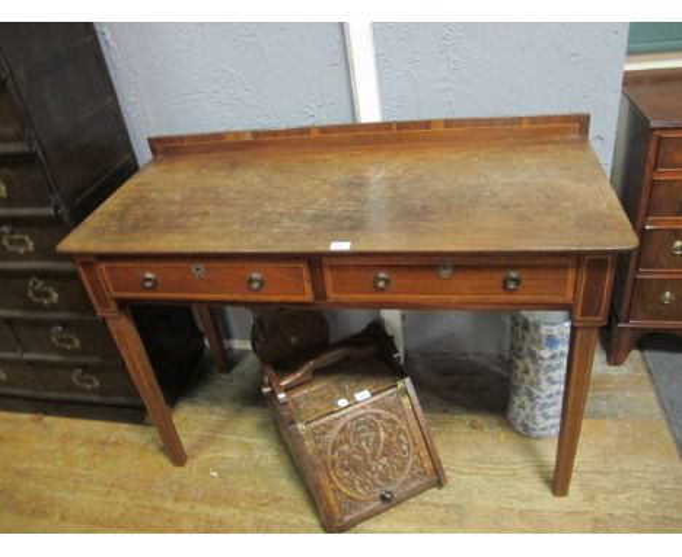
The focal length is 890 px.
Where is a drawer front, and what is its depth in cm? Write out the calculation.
Position in the image: (451, 280)
Edge pixels: (325, 280), (573, 280)
Span in pixels = 573 - 325 = 248 px
True span ≈ 53.3 cm
Distance = focal length × true span / span in pixels = 890 × 53.3 / 248 = 191.3 cm
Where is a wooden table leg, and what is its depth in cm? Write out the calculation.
Position in the image: (573, 403)
Edge pixels: (558, 495), (586, 327)
Span in pixels = √((586 - 558)² + (495 - 327)²) = 170 px
True span ≈ 39.1 cm
Distance = focal length × true span / span in pixels = 890 × 39.1 / 170 = 204.7 cm
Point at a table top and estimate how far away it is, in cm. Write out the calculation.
Position in the image: (369, 194)
Edge pixels: (59, 247), (609, 185)
Span in pixels = √((609 - 59)² + (247 - 185)²) = 553 px
True span ≈ 129.5 cm
Distance = focal length × true span / span in pixels = 890 × 129.5 / 553 = 208.4 cm
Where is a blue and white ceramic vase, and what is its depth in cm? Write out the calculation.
Position in the image: (538, 372)
Edge pixels: (534, 436), (542, 312)
Span in pixels = √((542 - 534)² + (436 - 312)²) = 124 px
True span ≈ 32.7 cm
Distance = focal length × true span / span in pixels = 890 × 32.7 / 124 = 234.7 cm
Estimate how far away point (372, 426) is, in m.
2.321
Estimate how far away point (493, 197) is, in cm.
198.3
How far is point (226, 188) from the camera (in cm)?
217.1
